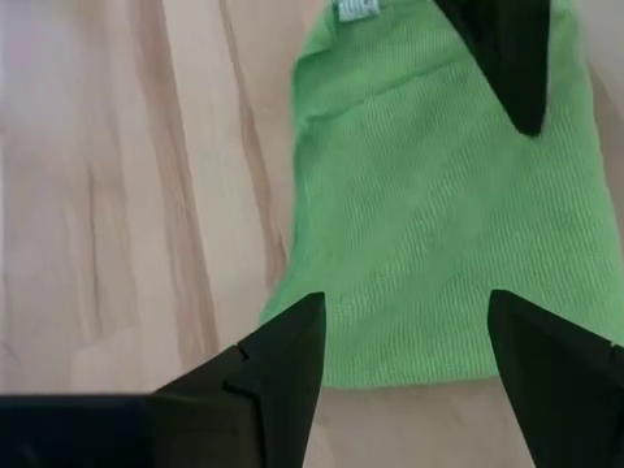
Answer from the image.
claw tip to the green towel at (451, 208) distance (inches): 4
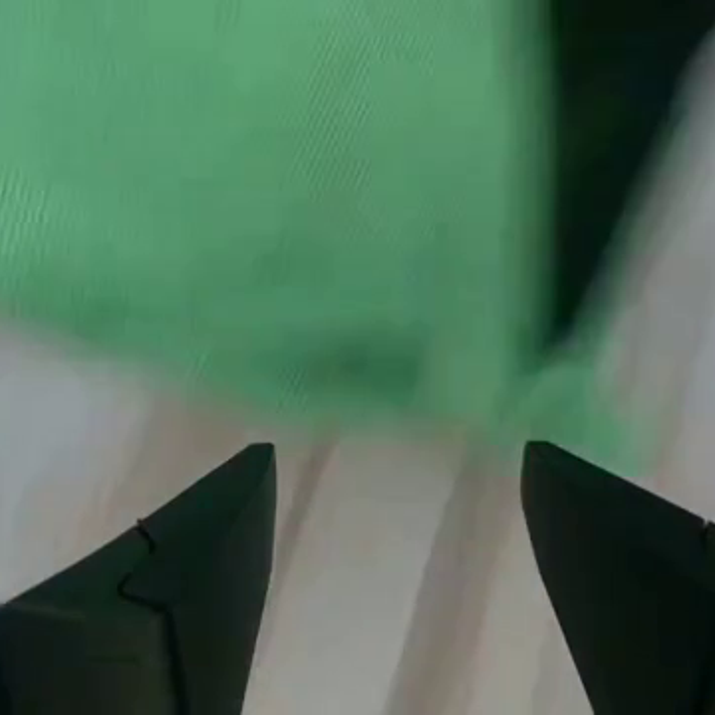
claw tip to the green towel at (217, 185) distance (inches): 4
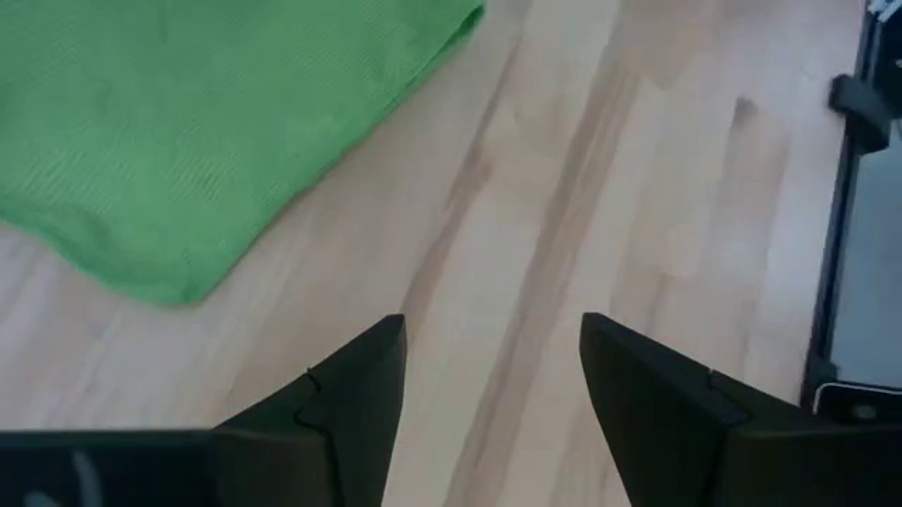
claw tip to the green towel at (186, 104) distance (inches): 6
